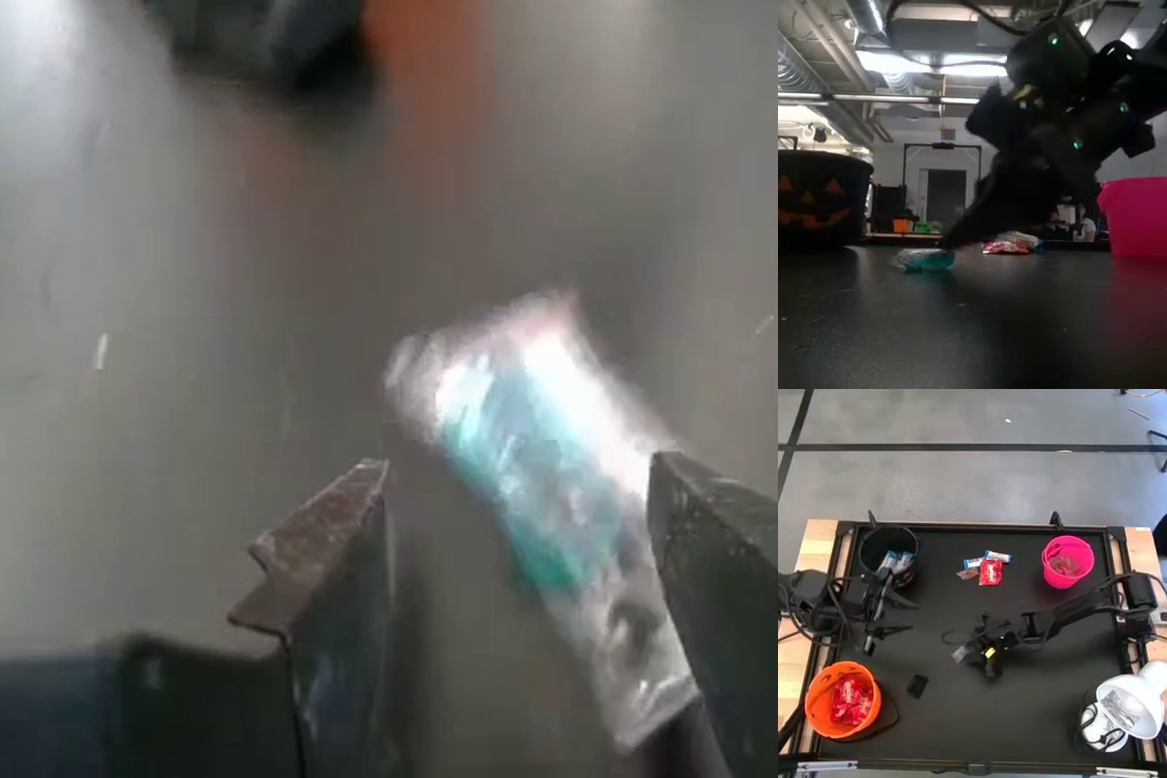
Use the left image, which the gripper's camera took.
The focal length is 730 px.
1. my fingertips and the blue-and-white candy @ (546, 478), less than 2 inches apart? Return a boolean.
true
